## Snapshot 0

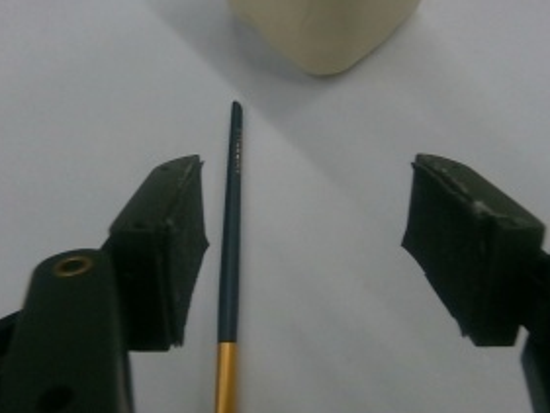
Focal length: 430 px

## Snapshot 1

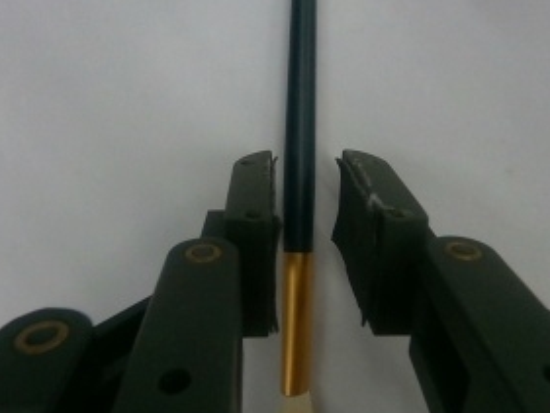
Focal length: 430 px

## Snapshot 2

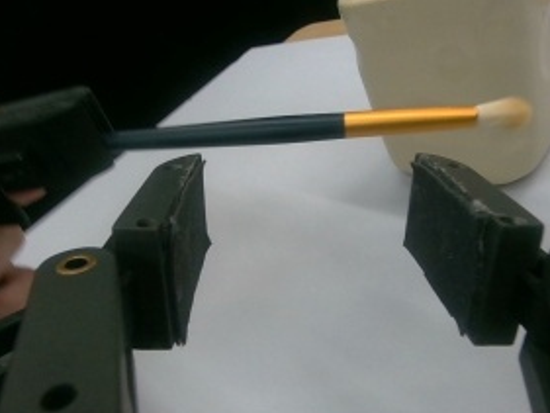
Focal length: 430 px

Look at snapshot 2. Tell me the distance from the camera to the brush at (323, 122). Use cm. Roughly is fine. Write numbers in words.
twelve centimetres

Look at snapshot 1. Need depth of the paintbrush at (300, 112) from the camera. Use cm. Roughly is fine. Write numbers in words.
eleven centimetres

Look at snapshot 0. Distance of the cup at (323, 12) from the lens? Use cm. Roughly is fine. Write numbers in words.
sixteen centimetres

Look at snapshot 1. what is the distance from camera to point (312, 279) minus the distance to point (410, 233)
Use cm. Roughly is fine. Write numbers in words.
three centimetres

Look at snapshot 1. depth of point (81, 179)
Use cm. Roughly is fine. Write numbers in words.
twelve centimetres

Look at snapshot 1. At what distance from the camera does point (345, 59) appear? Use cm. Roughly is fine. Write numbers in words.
eleven centimetres

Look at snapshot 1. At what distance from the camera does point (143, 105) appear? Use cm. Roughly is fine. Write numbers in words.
twelve centimetres

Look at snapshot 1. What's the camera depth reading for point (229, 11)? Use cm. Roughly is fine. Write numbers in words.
twelve centimetres

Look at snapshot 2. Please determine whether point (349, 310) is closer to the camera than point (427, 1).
no

